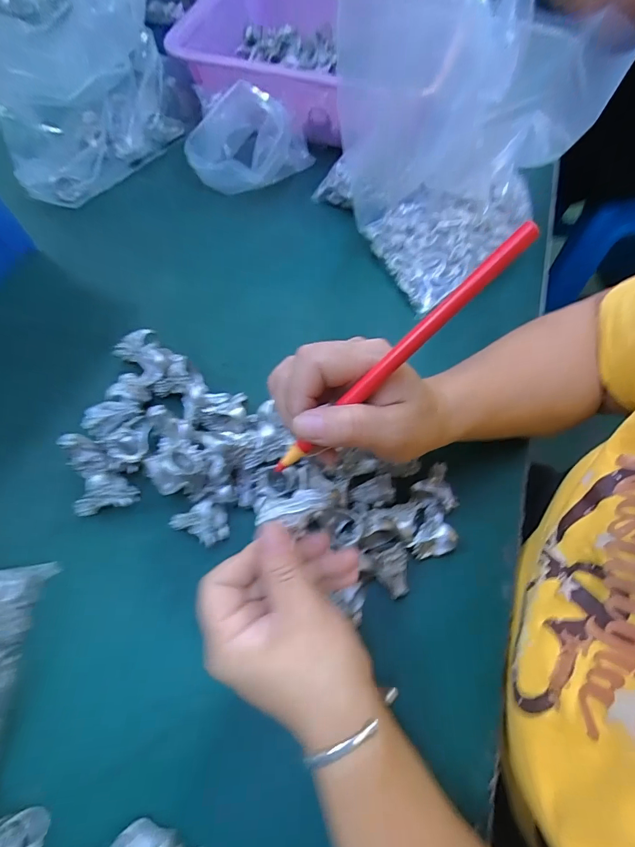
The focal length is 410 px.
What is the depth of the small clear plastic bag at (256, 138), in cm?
43.9
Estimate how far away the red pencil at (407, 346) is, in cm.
20.6
